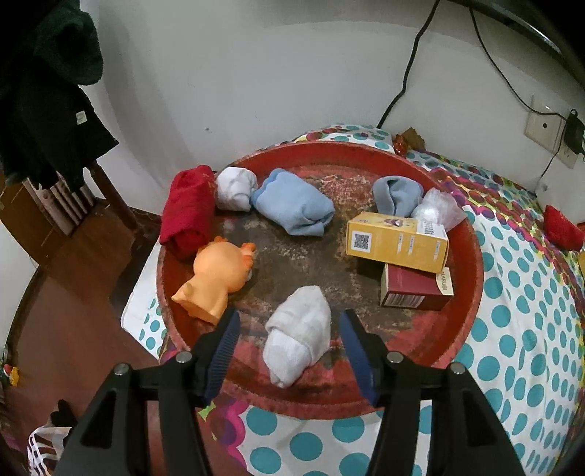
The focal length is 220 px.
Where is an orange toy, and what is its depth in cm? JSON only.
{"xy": [215, 278], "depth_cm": 17.6}
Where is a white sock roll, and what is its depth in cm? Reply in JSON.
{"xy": [297, 341], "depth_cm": 14.3}
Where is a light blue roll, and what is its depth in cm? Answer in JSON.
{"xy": [292, 201], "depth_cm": 21.5}
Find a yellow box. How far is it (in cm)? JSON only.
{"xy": [396, 242], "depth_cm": 16.4}
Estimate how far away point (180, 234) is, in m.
0.187
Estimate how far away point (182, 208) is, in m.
0.187
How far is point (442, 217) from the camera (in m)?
0.185
